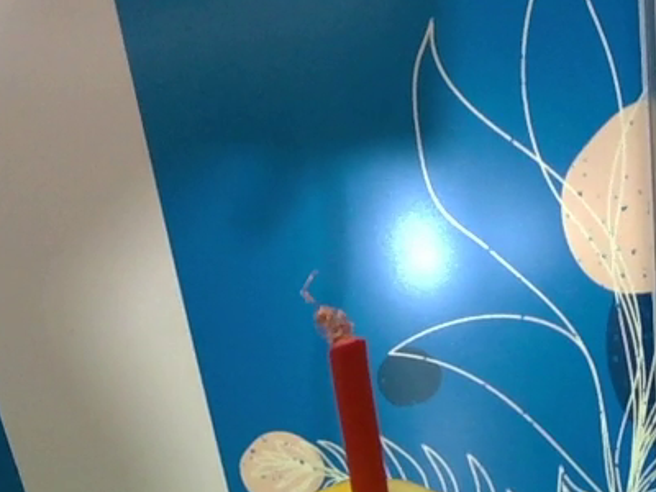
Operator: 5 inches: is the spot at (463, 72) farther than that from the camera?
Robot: Yes.
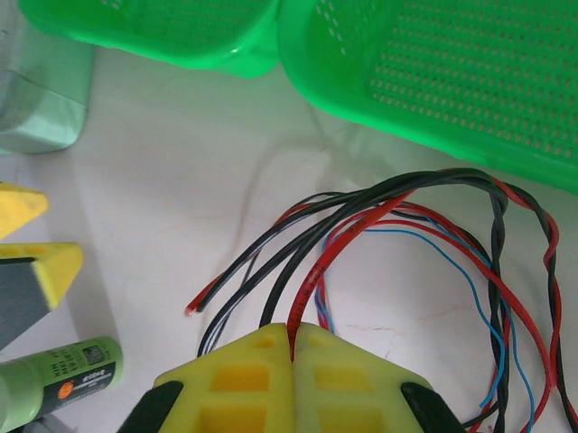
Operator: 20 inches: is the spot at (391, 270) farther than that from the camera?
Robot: No.
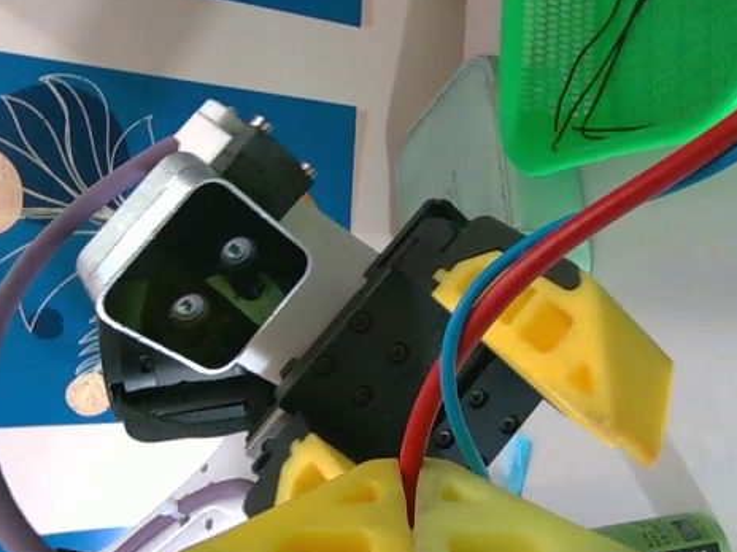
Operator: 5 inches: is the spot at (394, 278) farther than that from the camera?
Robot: Yes.
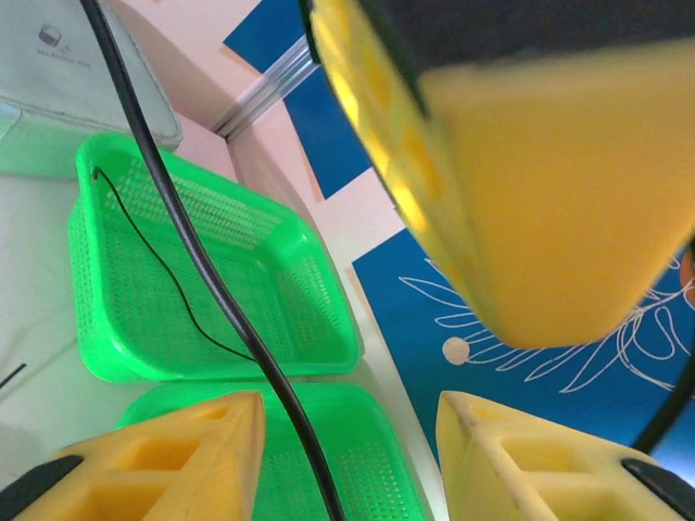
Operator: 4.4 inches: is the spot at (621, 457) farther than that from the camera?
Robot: No.
